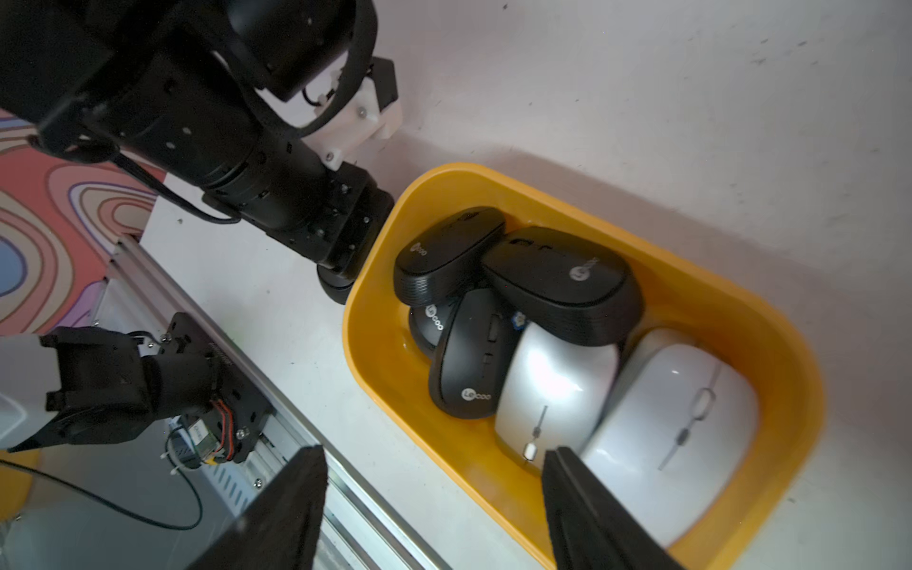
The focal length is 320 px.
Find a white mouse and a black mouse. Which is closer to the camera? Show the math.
White mouse: pixel (666, 450), depth ≈ 16.8 cm
Black mouse: pixel (476, 347), depth ≈ 21.6 cm
Compare the depths: 16.8 < 21.6
Closer to the camera: white mouse
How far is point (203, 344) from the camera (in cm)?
37.8
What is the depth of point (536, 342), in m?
0.203
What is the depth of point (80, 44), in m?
0.107
